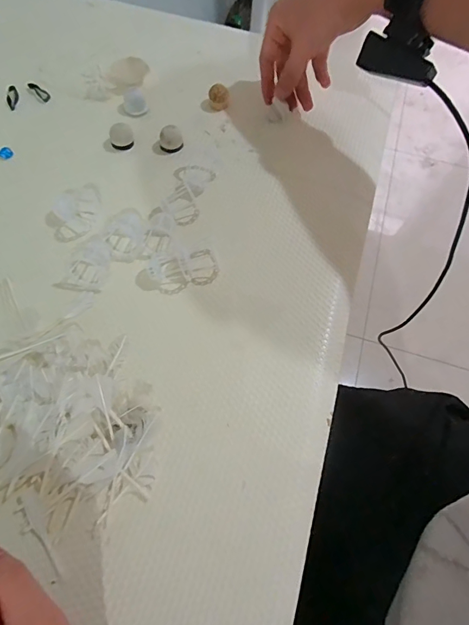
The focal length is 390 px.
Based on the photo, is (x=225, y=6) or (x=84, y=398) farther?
(x=225, y=6)

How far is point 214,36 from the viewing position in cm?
53.2

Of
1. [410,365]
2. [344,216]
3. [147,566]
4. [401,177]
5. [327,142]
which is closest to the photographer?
[147,566]

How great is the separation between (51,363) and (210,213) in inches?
8.49

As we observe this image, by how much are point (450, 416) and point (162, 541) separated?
0.362m

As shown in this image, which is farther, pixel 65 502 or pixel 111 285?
pixel 111 285

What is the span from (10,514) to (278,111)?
0.483 m

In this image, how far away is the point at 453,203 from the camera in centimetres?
142.3

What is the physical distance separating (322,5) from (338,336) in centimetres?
31.7

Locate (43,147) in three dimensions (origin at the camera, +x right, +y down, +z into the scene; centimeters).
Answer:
(-21.9, -19.0, 43.9)

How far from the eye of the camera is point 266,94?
0.460 meters

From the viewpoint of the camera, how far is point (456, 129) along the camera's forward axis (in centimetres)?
146.4

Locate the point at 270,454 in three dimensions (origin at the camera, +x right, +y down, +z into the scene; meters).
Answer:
(0.030, 0.118, 0.326)

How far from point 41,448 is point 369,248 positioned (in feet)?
3.670

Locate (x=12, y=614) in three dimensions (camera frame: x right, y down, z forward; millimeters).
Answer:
(-118, 160, 211)

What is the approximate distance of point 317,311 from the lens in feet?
1.237

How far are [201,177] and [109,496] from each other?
0.325 meters

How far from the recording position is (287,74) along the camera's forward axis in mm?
428

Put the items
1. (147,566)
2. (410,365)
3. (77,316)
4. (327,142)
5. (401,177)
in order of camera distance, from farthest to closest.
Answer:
1. (401,177)
2. (410,365)
3. (327,142)
4. (77,316)
5. (147,566)

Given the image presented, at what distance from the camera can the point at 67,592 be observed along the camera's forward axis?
28.2 centimetres

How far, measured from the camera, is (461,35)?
0.315m

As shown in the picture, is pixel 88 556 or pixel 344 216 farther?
pixel 344 216

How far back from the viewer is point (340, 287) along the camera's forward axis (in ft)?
1.276
